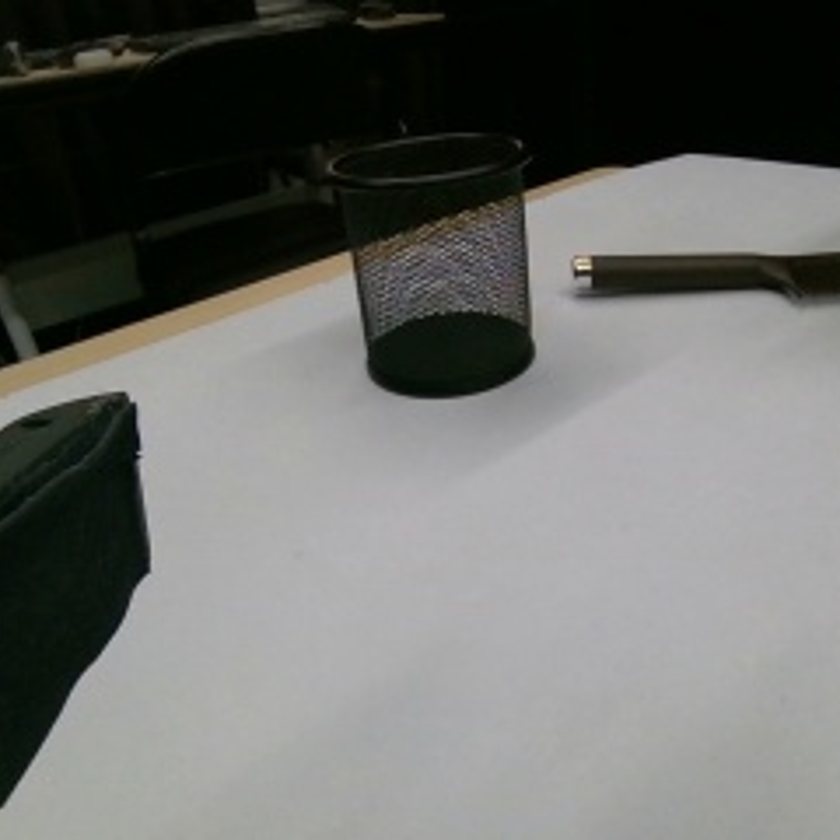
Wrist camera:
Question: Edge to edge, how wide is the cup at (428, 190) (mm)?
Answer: To grasp the cup at (428, 190), the gripper must open about 76 mm.

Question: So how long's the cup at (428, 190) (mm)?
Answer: The true length of the cup at (428, 190), not its pixel size, is 122 mm.

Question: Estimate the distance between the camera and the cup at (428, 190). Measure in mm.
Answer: The cup at (428, 190) has a depth from the camera of 306 mm.

